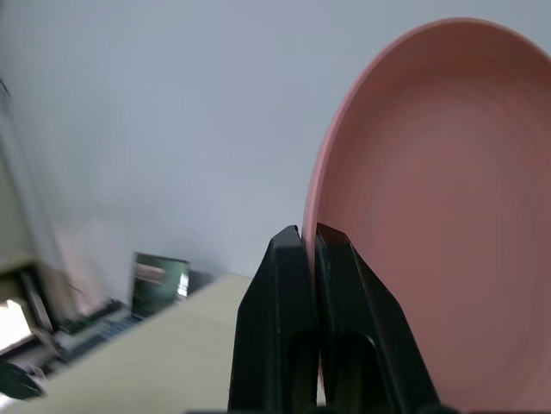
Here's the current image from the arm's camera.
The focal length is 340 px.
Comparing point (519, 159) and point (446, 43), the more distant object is point (519, 159).
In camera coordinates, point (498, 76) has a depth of 14 cm.
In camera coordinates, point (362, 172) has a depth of 12 cm.
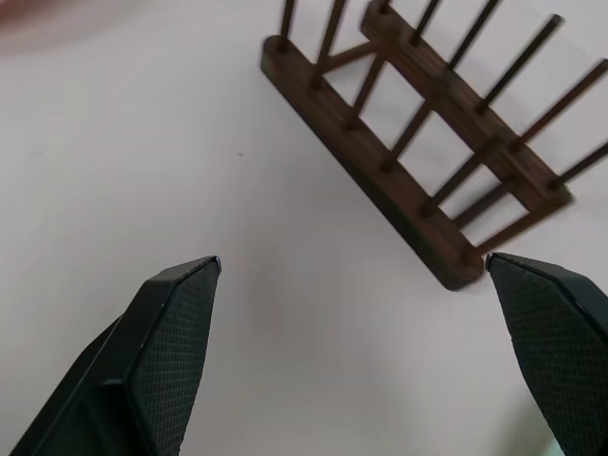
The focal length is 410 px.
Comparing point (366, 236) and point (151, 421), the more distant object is point (366, 236).
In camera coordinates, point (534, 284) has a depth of 8 cm.
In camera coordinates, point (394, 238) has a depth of 25 cm.
